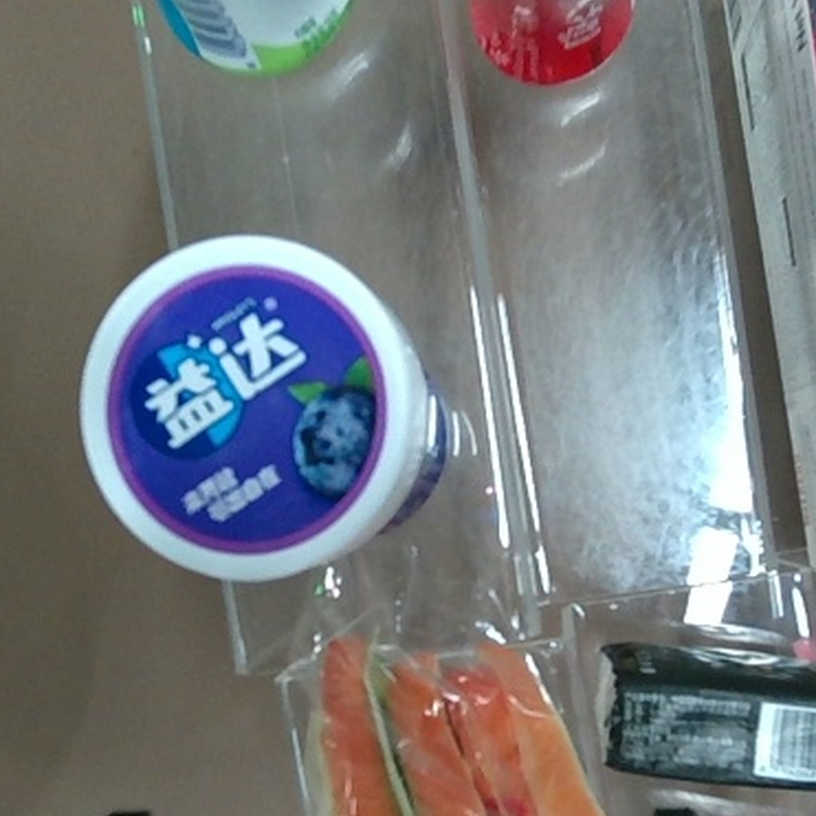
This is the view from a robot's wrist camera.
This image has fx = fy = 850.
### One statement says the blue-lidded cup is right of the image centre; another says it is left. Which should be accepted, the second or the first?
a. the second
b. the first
a

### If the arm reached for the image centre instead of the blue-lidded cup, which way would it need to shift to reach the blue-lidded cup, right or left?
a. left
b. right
a

